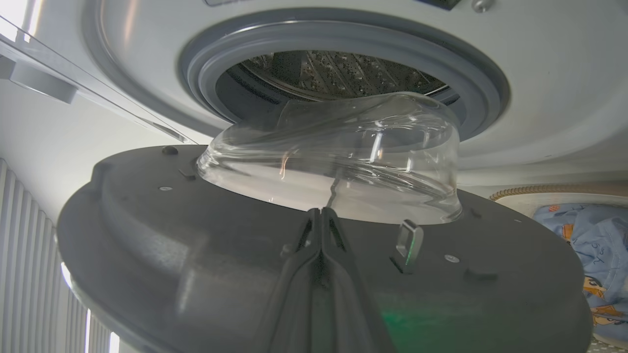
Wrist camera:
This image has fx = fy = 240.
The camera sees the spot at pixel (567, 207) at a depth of 0.372 m.
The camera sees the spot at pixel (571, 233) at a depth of 0.347 m.
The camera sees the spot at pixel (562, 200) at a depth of 0.366 m.
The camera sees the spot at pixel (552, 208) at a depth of 0.401 m.
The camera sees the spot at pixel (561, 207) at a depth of 0.383 m.
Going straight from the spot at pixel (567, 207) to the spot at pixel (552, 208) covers 0.030 m.
